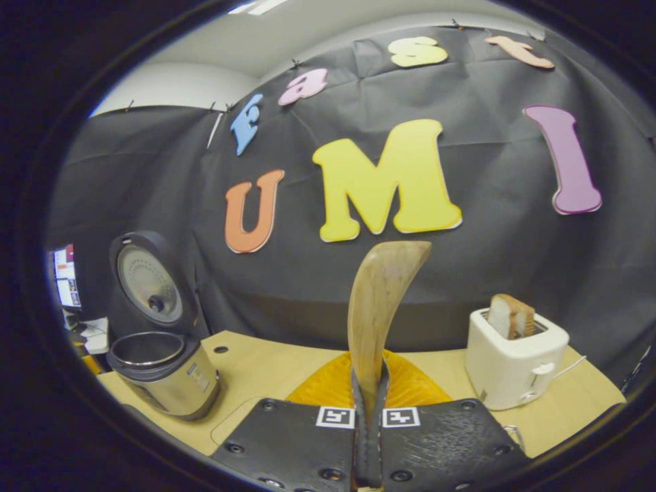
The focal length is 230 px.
Operator: How far is the surface at column 271, row 313 away from the surface at column 202, row 228?
Robot: approximately 0.607 meters
Operator: Depth to the surface at column 202, row 228, please.
Robot: approximately 0.967 meters
Operator: How far does the surface at column 240, row 197 lie from the point of view of this shot?
Robot: approximately 0.847 meters
Operator: Nearer to camera: the surface at column 370, row 108, or the surface at column 435, row 172?
Robot: the surface at column 435, row 172
Operator: How far away from the viewer does the surface at column 245, row 258 sit?
Robot: approximately 0.789 meters
Operator: Is the distance from the camera to the surface at column 271, row 313 greater than the distance to the surface at column 488, row 297?
Robot: yes
